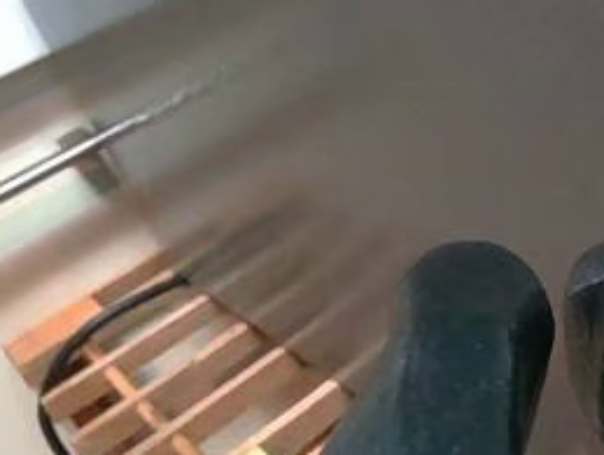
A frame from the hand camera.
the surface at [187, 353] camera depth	49.7 cm
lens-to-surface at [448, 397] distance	6.9 cm
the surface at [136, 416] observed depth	46.1 cm
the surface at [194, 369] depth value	46.6 cm
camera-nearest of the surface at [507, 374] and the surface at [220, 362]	the surface at [507, 374]
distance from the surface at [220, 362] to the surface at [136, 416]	4.4 cm
